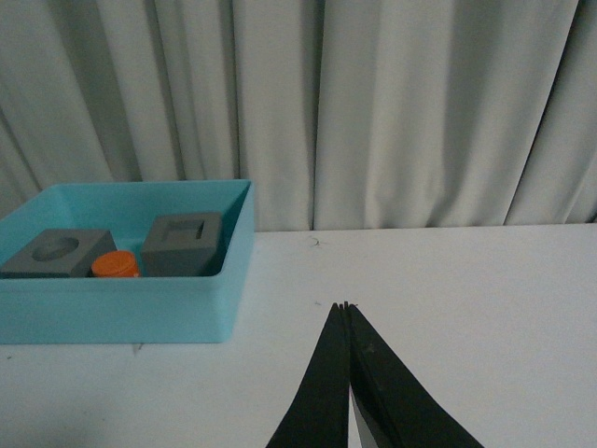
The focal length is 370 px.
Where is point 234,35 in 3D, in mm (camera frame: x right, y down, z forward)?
(-81, -240, 461)

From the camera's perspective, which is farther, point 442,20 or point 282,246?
point 282,246

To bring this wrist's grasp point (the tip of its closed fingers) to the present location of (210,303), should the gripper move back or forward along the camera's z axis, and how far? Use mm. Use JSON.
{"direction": "forward", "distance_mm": 288}

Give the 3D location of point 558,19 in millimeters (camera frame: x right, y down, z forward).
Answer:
(310, -251, 441)

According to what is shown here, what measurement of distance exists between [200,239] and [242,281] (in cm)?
8.3

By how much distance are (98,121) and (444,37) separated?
1.639 feet

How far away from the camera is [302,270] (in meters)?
0.547

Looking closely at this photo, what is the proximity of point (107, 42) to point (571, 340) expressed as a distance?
0.656m

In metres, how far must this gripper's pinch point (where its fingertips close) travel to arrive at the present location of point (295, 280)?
0.429

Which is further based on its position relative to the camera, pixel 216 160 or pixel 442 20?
pixel 216 160

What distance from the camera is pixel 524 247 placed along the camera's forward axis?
1.899ft

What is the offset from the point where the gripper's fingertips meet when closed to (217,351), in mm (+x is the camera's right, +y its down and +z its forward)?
(-101, 118, 322)

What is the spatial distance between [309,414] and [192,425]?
1.111 ft

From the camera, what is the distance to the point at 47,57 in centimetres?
48.2

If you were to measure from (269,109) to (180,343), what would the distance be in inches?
12.78

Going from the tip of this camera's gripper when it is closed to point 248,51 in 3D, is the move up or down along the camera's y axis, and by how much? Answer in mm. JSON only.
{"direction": "up", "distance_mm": 244}

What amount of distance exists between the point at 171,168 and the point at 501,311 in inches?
19.90

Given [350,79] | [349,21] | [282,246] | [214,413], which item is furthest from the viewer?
[282,246]

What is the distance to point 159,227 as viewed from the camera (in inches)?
19.38

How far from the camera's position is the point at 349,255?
0.576m

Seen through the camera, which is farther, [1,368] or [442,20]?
[442,20]

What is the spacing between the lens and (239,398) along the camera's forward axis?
370mm

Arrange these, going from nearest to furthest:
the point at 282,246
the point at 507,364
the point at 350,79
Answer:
the point at 507,364
the point at 350,79
the point at 282,246

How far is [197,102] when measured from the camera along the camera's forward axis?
1.640ft

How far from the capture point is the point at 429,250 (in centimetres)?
58.1

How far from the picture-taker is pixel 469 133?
537 millimetres

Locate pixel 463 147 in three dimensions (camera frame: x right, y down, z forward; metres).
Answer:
(0.245, -0.122, 0.553)
